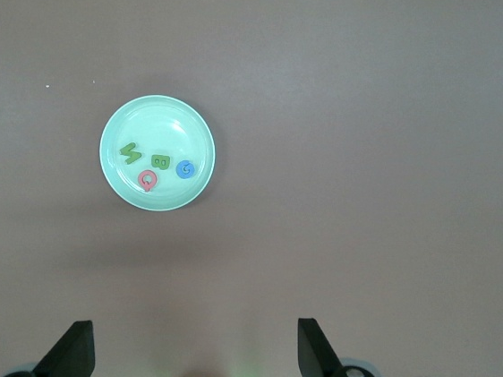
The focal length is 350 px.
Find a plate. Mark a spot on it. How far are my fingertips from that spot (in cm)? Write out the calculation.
Where the fingertips would meet: pixel (195, 325), depth: about 16.4 cm
Plate: pixel (157, 144), depth: about 61.4 cm
Forward = object depth - fingertip depth = 61.4 - 16.4 = 45.0 cm
Right of the fingertips: about -9.6 cm
Down from the fingertips: about -15.7 cm
Distance = sqrt(forward^2 + right^2 + down^2) = sqrt(45.0^2 + (-9.6)^2 + (-15.7)^2) = 48.6 cm
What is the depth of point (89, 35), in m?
0.582
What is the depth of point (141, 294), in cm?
67.1
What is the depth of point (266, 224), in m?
0.644
